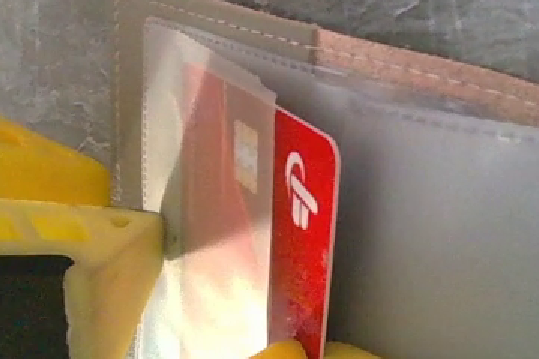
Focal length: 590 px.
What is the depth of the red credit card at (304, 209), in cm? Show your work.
True span: about 3.4 cm
Edges: (300, 339), (308, 123)
Span in pixels = sqrt((308 - 300)^2 + (339 - 123)^2) = 216 px
Depth = focal length * true span / span in pixels = 590 * 3.4 / 216 = 9.3 cm
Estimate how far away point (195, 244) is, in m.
0.127
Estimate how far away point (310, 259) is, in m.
0.088
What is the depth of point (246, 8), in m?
0.117
